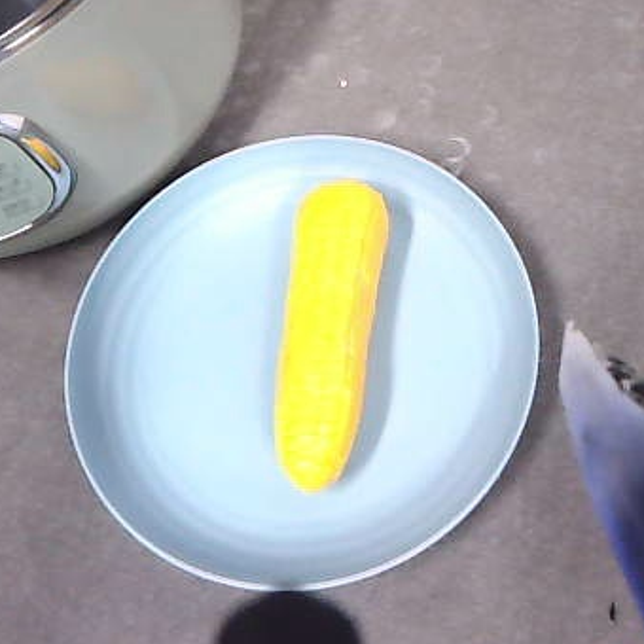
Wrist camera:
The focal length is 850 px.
[request] What's the actual width across the plate at column 184, row 381 (millimetres)? Just the number.
[reply] 198
[request] How far is it from the plate at column 184, row 381 over to the steamer at column 129, row 59 (millimetres)? Just the number.
[reply] 142
